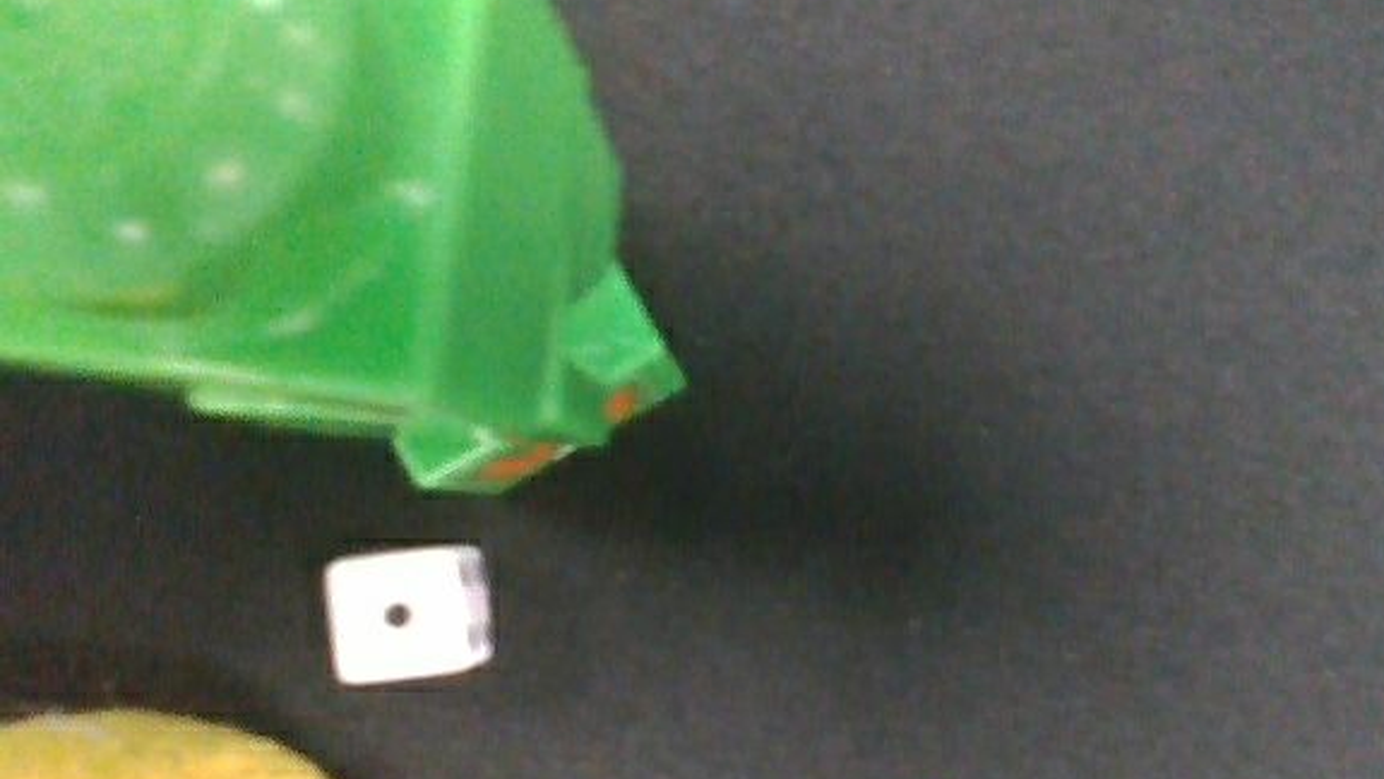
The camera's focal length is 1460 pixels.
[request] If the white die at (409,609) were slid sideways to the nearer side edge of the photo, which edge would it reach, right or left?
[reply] left
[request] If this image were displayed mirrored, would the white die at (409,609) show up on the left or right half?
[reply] right
